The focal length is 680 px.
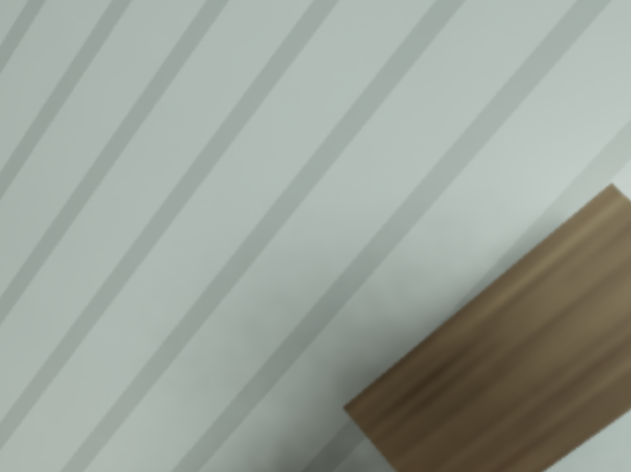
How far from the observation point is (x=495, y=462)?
0.446 ft

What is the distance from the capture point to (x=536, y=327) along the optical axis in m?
0.14

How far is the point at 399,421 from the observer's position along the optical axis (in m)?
0.14

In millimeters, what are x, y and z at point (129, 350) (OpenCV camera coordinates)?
(-61, 37, 213)

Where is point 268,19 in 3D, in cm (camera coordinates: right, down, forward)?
(-1.5, -6.4, 21.3)

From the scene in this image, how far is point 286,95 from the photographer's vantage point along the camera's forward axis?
0.21 metres

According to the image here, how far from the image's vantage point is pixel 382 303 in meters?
0.19

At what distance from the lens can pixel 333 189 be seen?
20.2 centimetres

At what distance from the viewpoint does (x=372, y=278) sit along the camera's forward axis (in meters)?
0.20

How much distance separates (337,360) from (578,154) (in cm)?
8.2

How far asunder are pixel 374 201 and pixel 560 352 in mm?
77

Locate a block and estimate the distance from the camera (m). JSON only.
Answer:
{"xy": [544, 360], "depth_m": 0.136}

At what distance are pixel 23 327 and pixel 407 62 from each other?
151 mm

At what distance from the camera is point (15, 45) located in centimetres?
23.7
